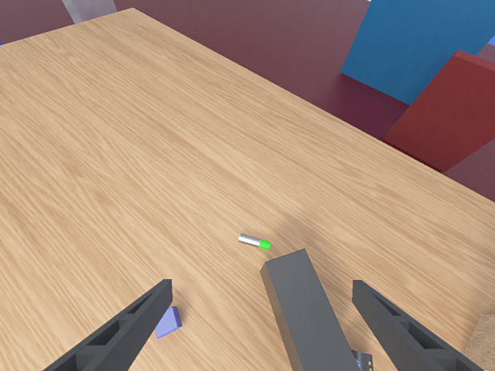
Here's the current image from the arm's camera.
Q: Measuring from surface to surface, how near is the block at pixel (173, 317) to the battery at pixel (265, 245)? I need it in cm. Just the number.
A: 12.2
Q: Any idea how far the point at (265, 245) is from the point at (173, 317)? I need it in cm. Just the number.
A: 15.6
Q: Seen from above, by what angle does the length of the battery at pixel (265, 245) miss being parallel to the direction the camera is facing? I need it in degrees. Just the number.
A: 79
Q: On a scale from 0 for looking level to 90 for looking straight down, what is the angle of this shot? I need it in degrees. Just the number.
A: 58
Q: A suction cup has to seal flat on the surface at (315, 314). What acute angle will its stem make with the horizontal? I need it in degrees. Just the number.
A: 90
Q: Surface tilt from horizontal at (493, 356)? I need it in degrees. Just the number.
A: 90
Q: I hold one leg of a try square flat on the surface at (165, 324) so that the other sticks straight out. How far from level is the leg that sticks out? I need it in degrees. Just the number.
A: 90
